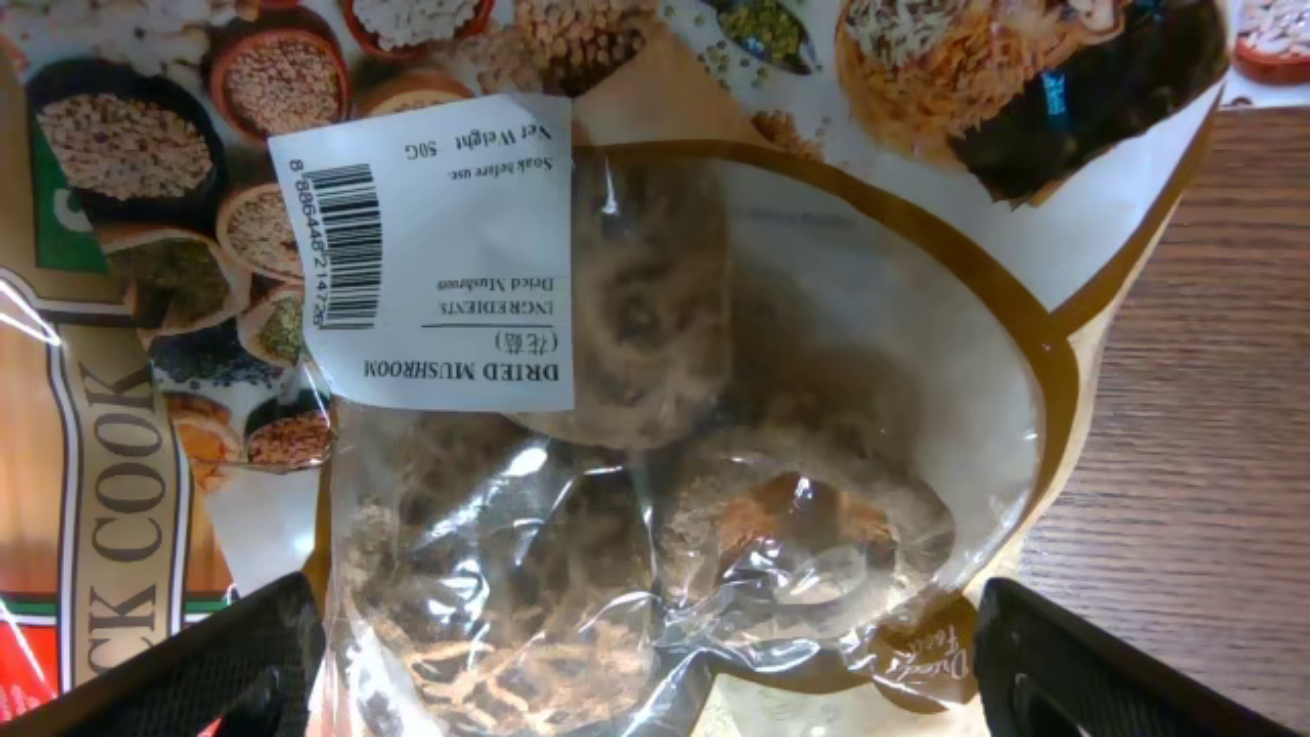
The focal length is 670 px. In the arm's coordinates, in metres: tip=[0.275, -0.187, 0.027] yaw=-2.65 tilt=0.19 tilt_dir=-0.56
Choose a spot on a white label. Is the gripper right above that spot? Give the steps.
White label: at (424, 191)
Spot straight below the gripper: (650, 595)
Error right in the picture ≈ -0.031 m
Error up in the picture ≈ 0.057 m
Picture right, in the arm's axes = (cos(yaw), sin(yaw)) = (cos(-2.65), sin(-2.65)) = (-0.882, -0.472)
Picture up, in the arm's axes = (-sin(yaw), cos(yaw)) = (0.472, -0.882)
Move = error right × picture right + error up × picture up = -0.031 × (-0.882, -0.472) + 0.057 × (0.472, -0.882) = (0.054, -0.036) m
Target = tip + move = (0.275, -0.187) + (0.054, -0.036) = (0.329, -0.223) m
Distance to move = √(0.054² + (-0.036)²) = 0.065 m
Lined up (within 0.02 m)? 0.065 ≥ 0.02, so no
